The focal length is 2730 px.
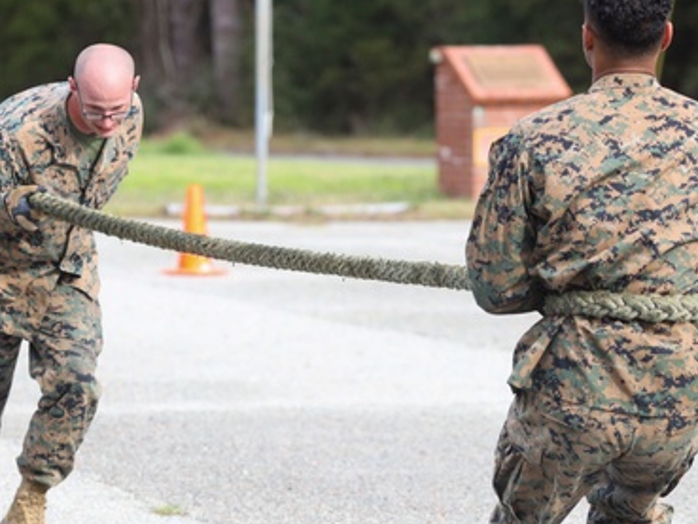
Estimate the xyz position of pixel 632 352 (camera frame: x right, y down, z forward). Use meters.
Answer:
(0.61, 0.19, 5.84)

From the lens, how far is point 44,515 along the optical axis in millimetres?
8528

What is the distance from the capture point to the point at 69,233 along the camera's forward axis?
8136mm

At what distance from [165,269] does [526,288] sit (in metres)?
13.1

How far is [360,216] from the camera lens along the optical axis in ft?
78.8

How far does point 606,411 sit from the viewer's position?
582 cm

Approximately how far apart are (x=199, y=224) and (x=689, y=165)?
13237 millimetres

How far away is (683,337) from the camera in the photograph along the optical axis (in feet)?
19.3

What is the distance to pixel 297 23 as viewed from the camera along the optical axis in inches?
2025

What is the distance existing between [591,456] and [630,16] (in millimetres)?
947

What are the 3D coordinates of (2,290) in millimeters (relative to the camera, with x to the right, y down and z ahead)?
(-1032, 84, 8115)

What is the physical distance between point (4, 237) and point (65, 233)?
0.59 feet

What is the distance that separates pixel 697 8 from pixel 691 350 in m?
38.4

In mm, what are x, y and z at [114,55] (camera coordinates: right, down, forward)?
(-671, -589, 7820)

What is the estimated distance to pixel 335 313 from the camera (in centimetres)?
1602

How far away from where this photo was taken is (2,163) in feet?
26.1

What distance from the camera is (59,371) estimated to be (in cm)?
819

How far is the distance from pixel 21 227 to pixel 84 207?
0.23 meters
